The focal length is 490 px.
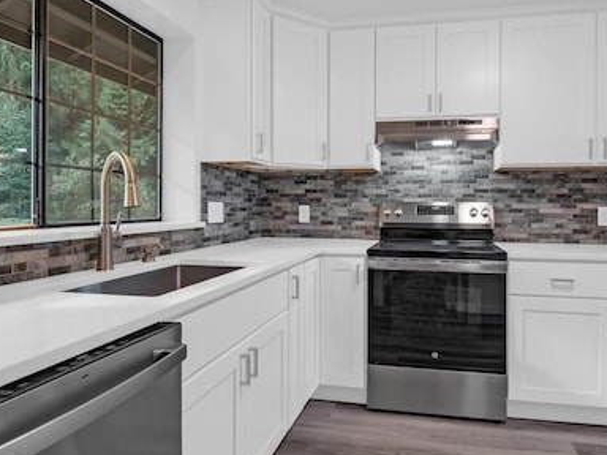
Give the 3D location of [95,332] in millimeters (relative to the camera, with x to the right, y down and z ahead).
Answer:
(-411, 211, 1031)

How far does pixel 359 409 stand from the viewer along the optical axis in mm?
2669

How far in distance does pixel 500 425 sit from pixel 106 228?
2.08 meters

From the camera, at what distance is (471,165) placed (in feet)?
10.0

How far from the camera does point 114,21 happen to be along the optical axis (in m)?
2.32

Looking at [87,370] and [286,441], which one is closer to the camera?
[87,370]

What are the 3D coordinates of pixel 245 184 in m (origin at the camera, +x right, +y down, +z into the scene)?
(-0.37, -0.29, 3.32)

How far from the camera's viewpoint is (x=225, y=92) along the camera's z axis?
2682mm

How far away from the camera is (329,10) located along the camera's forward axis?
9.24 ft

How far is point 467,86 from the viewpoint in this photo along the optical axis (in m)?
2.76

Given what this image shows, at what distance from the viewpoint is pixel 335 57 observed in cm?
300

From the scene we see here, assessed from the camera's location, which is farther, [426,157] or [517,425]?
[426,157]

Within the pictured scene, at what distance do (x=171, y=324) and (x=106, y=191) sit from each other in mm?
811

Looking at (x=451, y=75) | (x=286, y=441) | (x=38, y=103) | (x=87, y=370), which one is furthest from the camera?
(x=451, y=75)

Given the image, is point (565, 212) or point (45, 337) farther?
point (565, 212)

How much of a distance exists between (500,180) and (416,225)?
0.61 m

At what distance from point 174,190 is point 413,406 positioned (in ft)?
5.64

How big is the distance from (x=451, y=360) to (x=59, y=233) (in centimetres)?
190

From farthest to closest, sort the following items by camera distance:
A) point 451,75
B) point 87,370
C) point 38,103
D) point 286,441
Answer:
point 451,75, point 286,441, point 38,103, point 87,370

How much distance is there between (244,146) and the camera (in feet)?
8.70

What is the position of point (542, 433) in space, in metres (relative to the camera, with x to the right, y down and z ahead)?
(1.20, 1.03, 2.32)

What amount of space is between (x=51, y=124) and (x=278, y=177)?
66.6 inches

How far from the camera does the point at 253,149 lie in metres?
2.67
